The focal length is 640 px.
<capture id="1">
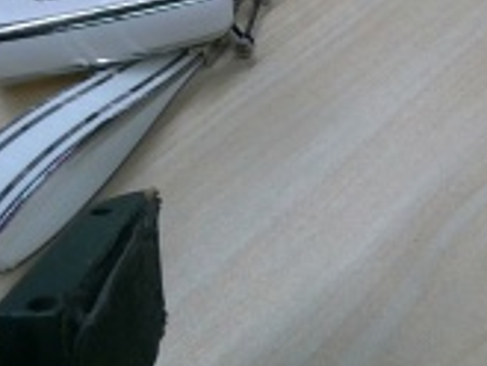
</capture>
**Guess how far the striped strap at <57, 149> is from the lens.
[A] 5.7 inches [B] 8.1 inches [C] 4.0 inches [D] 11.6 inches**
[A] 5.7 inches

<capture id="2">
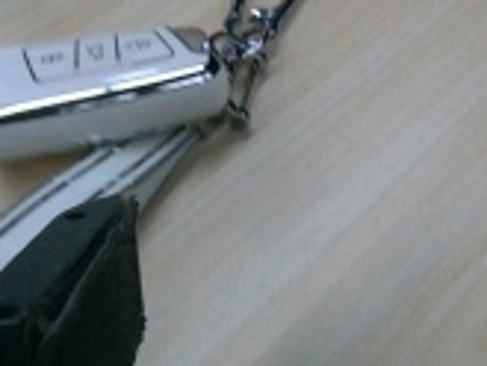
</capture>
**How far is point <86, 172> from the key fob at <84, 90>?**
0.8 inches

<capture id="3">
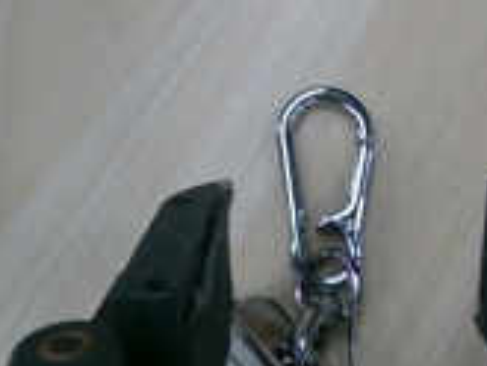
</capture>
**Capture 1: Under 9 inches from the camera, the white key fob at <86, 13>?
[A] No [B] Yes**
[B] Yes

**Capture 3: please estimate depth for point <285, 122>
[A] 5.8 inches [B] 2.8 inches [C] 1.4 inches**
[A] 5.8 inches

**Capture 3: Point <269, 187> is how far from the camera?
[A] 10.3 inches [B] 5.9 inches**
[B] 5.9 inches

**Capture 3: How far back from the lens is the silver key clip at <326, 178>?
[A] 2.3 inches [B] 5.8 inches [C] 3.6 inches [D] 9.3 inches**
[B] 5.8 inches

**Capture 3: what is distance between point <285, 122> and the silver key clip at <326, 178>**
0.6 inches

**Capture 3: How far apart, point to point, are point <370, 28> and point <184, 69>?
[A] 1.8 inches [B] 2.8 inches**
[A] 1.8 inches

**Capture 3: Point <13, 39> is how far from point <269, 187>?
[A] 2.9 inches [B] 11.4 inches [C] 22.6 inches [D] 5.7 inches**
[A] 2.9 inches

